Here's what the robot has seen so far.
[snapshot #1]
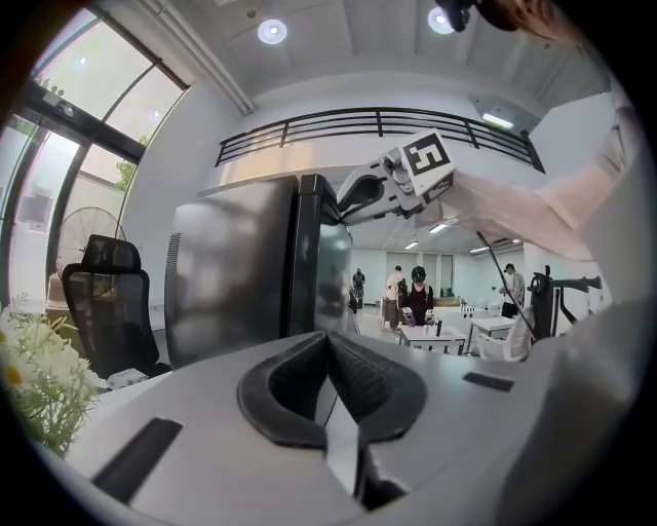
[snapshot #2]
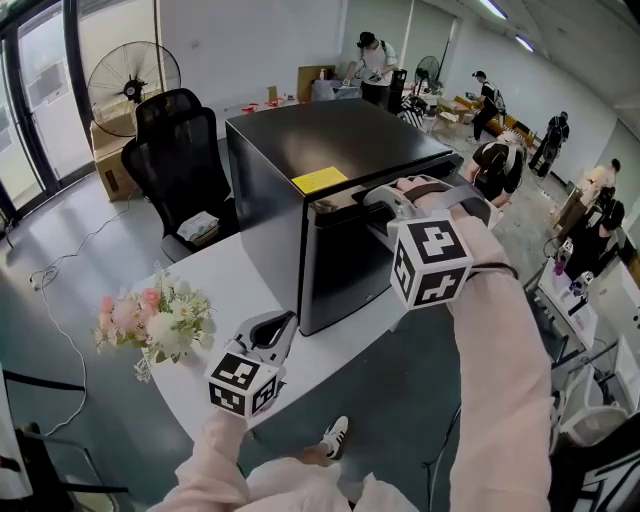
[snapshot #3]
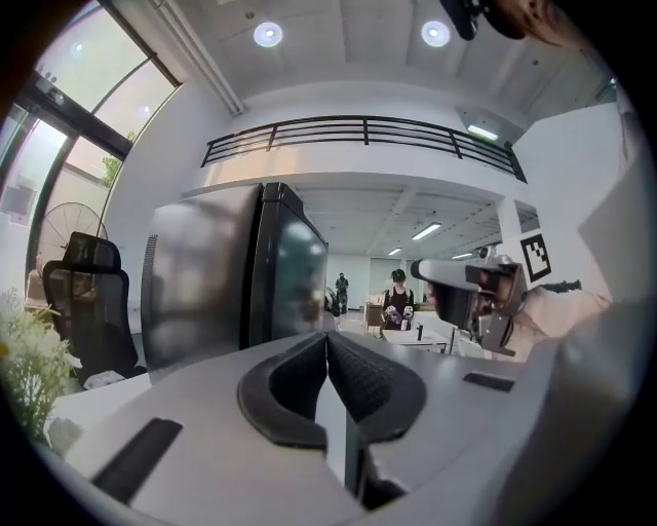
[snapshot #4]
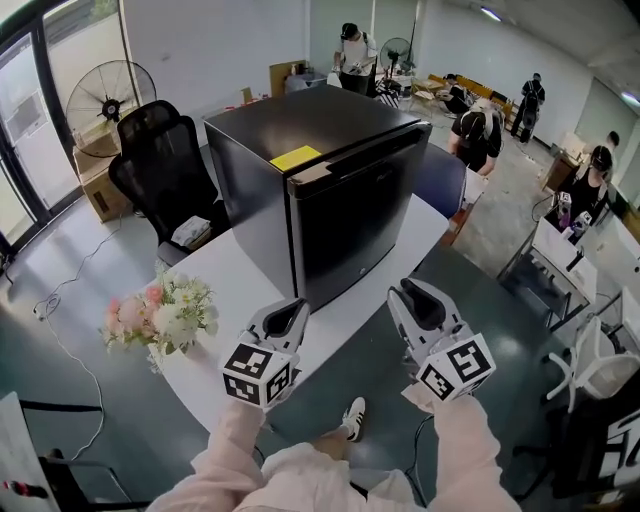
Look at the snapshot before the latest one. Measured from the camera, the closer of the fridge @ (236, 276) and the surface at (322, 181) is the fridge @ (236, 276).
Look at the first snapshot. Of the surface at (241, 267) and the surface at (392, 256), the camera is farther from the surface at (392, 256).
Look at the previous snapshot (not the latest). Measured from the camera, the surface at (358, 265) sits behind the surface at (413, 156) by 4084 mm.
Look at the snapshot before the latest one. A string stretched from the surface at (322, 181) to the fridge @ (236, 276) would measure 2495 mm.
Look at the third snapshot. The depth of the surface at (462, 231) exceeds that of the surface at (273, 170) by 1450 mm.
